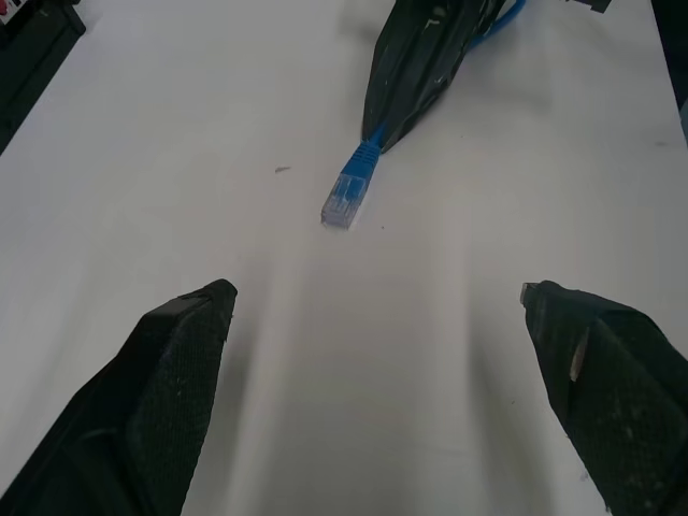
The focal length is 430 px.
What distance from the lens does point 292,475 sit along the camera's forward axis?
0.122 metres

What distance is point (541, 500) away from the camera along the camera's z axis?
0.112m

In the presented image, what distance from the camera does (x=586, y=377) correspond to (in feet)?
0.243

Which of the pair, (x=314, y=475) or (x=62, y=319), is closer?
(x=314, y=475)

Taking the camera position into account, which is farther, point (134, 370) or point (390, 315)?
point (390, 315)

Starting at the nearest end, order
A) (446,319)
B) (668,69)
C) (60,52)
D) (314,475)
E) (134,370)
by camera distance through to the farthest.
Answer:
(134,370) → (314,475) → (446,319) → (668,69) → (60,52)

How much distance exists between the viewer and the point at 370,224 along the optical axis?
16.6 centimetres

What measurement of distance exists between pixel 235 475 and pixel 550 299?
99 mm

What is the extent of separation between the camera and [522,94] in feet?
0.633

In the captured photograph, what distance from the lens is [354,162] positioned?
0.172m

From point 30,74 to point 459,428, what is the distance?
0.267 m

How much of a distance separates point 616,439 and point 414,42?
158 mm

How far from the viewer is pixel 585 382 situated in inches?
2.93

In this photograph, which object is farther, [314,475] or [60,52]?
[60,52]

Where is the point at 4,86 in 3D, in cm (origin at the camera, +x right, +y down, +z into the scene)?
(-17.0, -8.6, 21.0)

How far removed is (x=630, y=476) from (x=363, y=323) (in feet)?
0.295

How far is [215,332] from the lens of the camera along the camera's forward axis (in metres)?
0.090

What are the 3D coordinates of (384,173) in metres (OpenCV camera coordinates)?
(0.017, -0.035, 0.177)

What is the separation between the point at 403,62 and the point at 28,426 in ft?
0.620

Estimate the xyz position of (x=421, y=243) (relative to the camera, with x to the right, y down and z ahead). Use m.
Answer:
(0.029, -0.006, 0.160)

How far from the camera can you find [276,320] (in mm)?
148

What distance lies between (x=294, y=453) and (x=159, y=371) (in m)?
0.074

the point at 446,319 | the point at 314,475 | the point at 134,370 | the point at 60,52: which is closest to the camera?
the point at 134,370
